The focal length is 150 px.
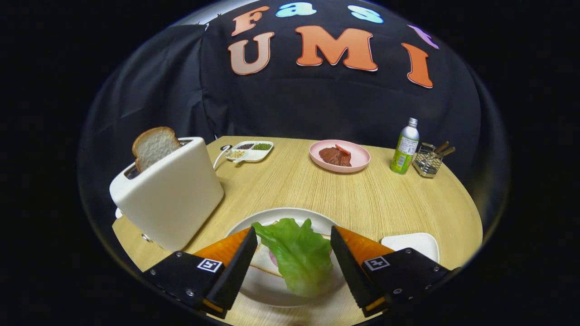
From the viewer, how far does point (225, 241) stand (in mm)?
105

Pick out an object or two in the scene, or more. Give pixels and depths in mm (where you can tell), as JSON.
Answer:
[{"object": "green lettuce leaf", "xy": [297, 256]}, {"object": "white toaster", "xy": [174, 195], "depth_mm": 171}, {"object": "green bottle", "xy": [404, 147], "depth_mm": 343}, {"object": "wooden table", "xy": [290, 185], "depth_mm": 365}, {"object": "pink plate", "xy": [360, 158], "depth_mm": 472}, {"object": "white plate", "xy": [281, 215]}]

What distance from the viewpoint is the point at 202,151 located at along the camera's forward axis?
0.758 ft

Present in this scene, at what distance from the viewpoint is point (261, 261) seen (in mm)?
164

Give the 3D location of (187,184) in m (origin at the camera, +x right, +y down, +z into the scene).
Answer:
(-0.176, 0.029, 0.201)

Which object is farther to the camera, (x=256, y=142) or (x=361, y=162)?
(x=256, y=142)

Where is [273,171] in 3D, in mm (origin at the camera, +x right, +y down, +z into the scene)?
(-57, 7, 425)

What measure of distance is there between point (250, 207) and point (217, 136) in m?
0.868

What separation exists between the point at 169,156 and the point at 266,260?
22.3 cm

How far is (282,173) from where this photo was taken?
418mm

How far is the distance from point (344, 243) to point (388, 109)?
26.96 inches

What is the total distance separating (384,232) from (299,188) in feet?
0.744

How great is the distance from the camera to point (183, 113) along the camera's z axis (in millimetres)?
674

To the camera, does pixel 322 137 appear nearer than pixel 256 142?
No

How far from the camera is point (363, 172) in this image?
0.415 meters

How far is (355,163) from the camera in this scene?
0.457 meters

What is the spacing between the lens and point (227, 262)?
0.074 meters
